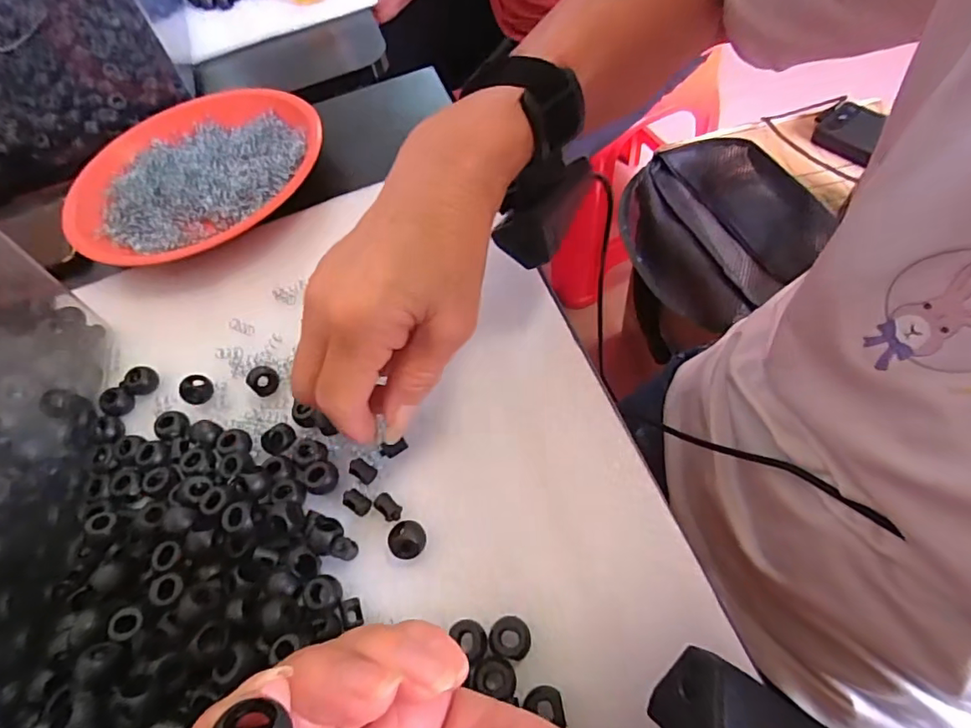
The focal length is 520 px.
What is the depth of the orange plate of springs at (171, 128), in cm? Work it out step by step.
Edges: (67, 240), (318, 113)
Actual size ≈ 21.4 cm
Apparent size = √((318 - 67)² + (240 - 113)²) = 281 px
Distance = focal length × actual size / apparent size = 520 × 21.4 / 281 = 39.6 cm
